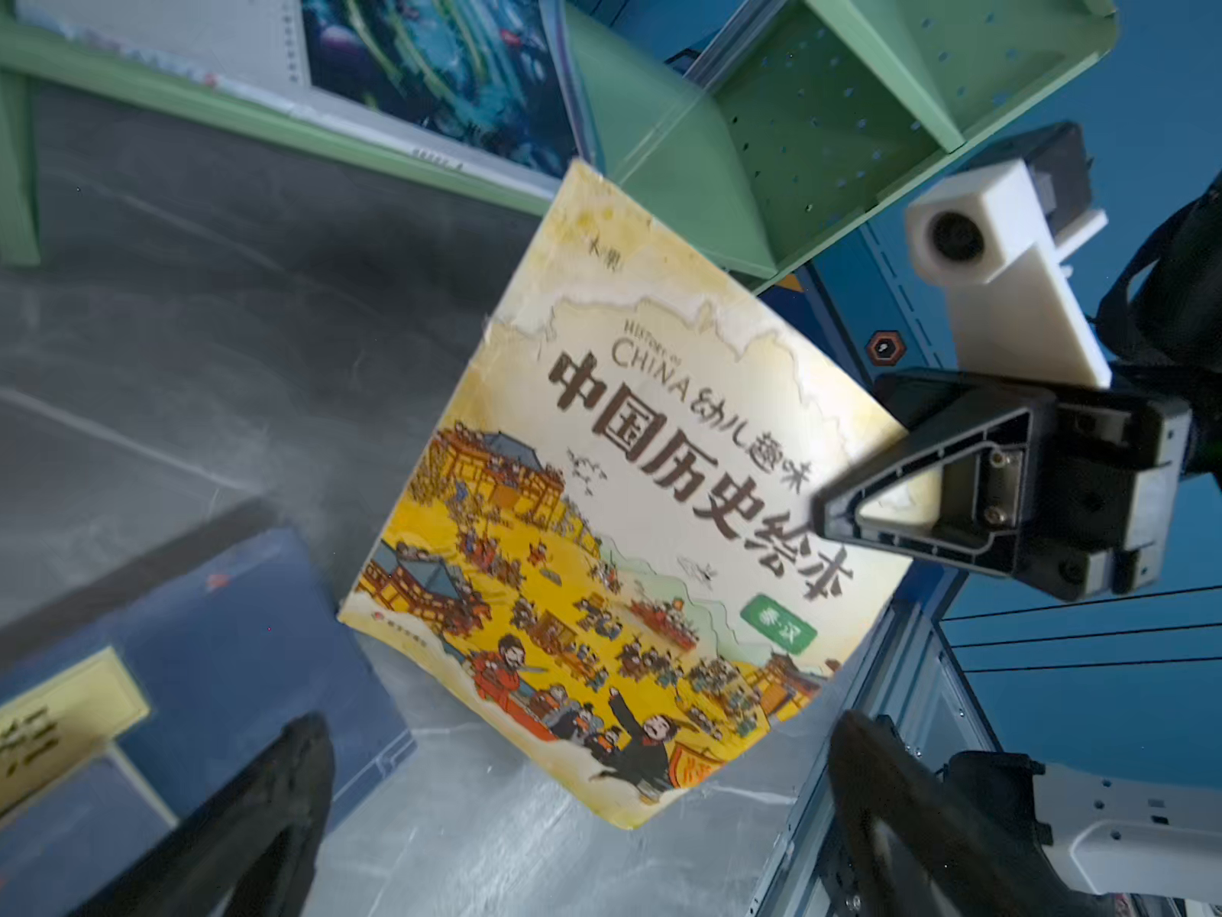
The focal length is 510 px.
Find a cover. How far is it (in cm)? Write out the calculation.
Location: (599, 575)
Opposite edges: (481, 714), (780, 319)
Span in the image = sqrt((780 - 481)**2 + (714 - 319)**2) = 495 px
True span ~ 20.8 cm
Depth = focal length * true span / span in the image = 510 * 20.8 / 495 = 21.4 cm
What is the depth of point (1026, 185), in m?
0.165
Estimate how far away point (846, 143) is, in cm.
43.0
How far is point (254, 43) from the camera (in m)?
0.205
